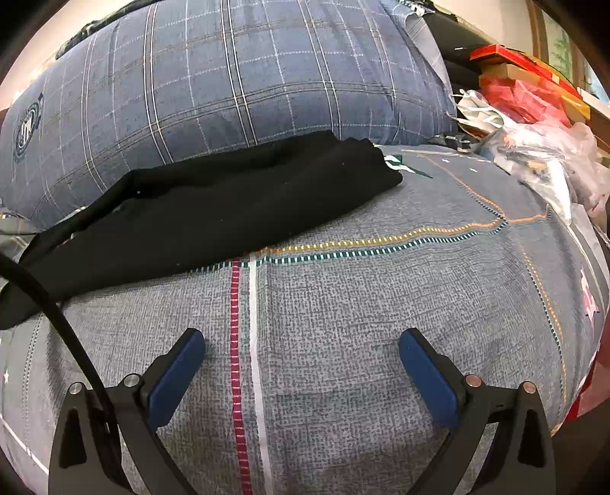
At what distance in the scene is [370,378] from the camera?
95mm

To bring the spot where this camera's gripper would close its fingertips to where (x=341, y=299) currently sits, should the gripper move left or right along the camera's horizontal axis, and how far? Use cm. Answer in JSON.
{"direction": "right", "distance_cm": 2.0}

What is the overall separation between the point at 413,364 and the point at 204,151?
1.393 ft

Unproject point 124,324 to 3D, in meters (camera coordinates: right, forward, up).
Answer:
(-0.115, 0.115, -0.041)

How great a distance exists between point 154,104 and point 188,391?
0.443 metres

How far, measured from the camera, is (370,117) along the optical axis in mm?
379

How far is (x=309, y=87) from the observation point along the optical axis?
0.330 m

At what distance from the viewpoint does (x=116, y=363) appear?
0.097 meters

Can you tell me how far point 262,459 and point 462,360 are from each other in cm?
10.9

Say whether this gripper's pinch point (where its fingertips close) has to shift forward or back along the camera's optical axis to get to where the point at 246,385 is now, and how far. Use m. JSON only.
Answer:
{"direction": "back", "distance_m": 0.033}

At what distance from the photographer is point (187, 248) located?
146 mm

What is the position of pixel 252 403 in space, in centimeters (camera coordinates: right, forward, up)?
(-2.2, 9.0, -6.4)

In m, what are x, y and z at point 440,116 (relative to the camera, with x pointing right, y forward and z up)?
(0.325, 0.394, 0.341)

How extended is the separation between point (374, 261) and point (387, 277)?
1.3cm

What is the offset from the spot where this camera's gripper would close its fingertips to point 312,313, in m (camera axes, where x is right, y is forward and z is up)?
(0.004, -0.009, 0.009)

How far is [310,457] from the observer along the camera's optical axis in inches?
2.89

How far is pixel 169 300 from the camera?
0.128 meters

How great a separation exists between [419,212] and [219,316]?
0.170 metres

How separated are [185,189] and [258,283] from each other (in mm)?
154

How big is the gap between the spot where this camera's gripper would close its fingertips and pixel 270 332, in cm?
2.3

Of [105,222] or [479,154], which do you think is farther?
[479,154]

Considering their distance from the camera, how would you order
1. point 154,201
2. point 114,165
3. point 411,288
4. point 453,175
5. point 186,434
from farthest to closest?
point 114,165 > point 453,175 > point 154,201 > point 411,288 > point 186,434

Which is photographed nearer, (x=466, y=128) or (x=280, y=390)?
(x=280, y=390)

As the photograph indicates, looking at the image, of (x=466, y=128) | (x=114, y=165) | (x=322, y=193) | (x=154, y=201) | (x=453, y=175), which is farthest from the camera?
(x=466, y=128)

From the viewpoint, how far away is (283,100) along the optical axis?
335 mm

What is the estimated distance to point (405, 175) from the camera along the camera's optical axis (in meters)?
0.223

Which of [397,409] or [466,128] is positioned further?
[466,128]
